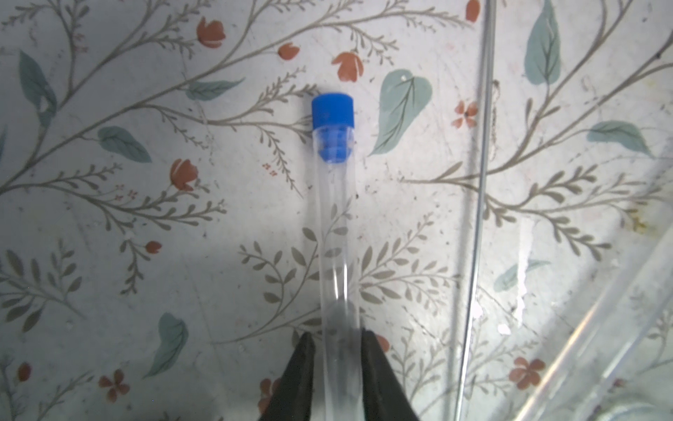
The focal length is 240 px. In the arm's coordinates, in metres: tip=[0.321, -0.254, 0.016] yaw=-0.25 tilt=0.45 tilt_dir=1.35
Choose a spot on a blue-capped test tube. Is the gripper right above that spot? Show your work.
Blue-capped test tube: pixel (344, 329)
Where the gripper would land: (335, 347)
Gap right in the image ≈ 0.003 m
Gap up in the image ≈ 0.007 m
Image right, in the arm's axes = (cos(yaw), sin(yaw)) = (cos(-0.25), sin(-0.25)) = (0.969, -0.247)
Image up, in the arm's axes = (-sin(yaw), cos(yaw)) = (0.247, 0.969)
Move = gap right × image right + gap up × image up = 0.003 × (0.969, -0.247) + 0.007 × (0.247, 0.969) = (0.005, 0.006) m
Target = tip + move = (0.321, -0.254) + (0.005, 0.006) = (0.326, -0.248) m
Distance to move = √(0.005² + 0.006²) = 0.008 m
Lined up (within 0.02 m)? 0.008 < 0.02, so yes
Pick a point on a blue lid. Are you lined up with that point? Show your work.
Blue lid: pixel (328, 117)
Where the gripper would land: (335, 347)
Gap right in the image ≈ -0.002 m
Gap up in the image ≈ 0.082 m
Image right, in the arm's axes = (cos(yaw), sin(yaw)) = (cos(-0.25), sin(-0.25)) = (0.969, -0.247)
Image up, in the arm's axes = (-sin(yaw), cos(yaw)) = (0.247, 0.969)
Move = gap right × image right + gap up × image up = -0.002 × (0.969, -0.247) + 0.082 × (0.247, 0.969) = (0.018, 0.080) m
Target = tip + move = (0.321, -0.254) + (0.018, 0.080) = (0.339, -0.174) m
Distance to move = √(0.018² + 0.080²) = 0.082 m
Lined up (within 0.02 m)? 0.082 ≥ 0.02, so no
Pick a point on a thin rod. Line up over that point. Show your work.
Thin rod: pixel (489, 27)
Where the gripper would land: (335, 347)
Gap right in the image ≈ 0.060 m
Gap up in the image ≈ 0.117 m
Image right, in the arm's axes = (cos(yaw), sin(yaw)) = (cos(-0.25), sin(-0.25)) = (0.969, -0.247)
Image up, in the arm's axes = (-sin(yaw), cos(yaw)) = (0.247, 0.969)
Move = gap right × image right + gap up × image up = 0.060 × (0.969, -0.247) + 0.117 × (0.247, 0.969) = (0.087, 0.099) m
Target = tip + move = (0.321, -0.254) + (0.087, 0.099) = (0.408, -0.155) m
Distance to move = √(0.087² + 0.099²) = 0.132 m
Already lined up (within 0.02 m)? 0.132 ≥ 0.02, so no
